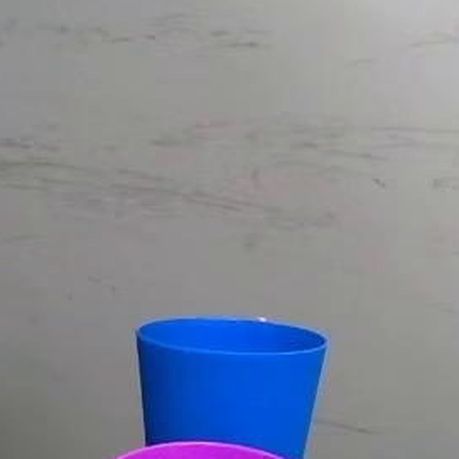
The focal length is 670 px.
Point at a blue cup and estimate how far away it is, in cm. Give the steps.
Pixel: (228, 380)
Opposite edges: (140, 374), (314, 395)
Apparent span = √((314 − 140)² + (395 − 374)²) = 175 px
Physical span ≈ 6.1 cm
Depth = focal length × physical span / apparent span = 670 × 6.1 / 175 = 23.4 cm
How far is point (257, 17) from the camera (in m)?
0.526
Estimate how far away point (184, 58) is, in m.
0.564
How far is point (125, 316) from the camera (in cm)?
67.7
